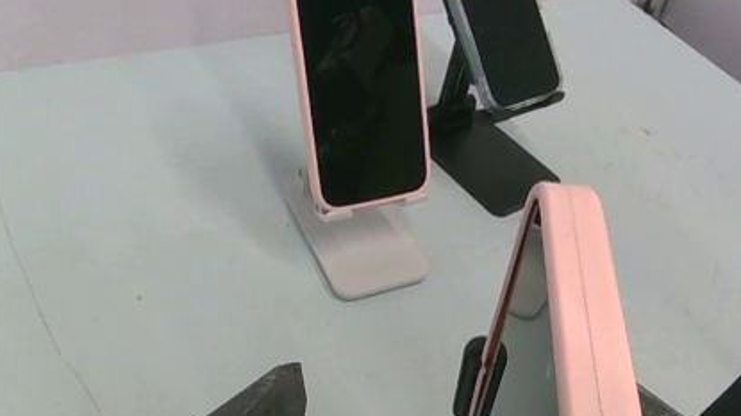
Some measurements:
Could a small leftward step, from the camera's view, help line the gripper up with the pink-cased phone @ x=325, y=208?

yes

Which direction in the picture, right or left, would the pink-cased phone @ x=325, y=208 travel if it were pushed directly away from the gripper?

left

